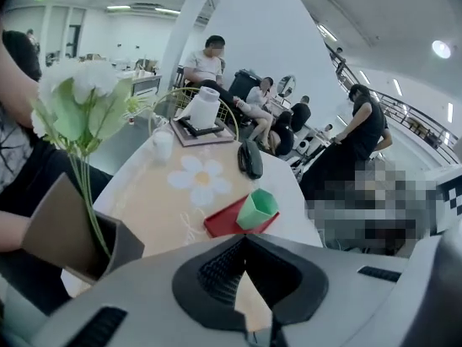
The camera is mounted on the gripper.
> What's the depth of the cup at (260, 214) in this frame? Measure in inches. Number only.
9.5
> I need the length of the cup at (260, 214). Measure in inches. Number only.
4.0
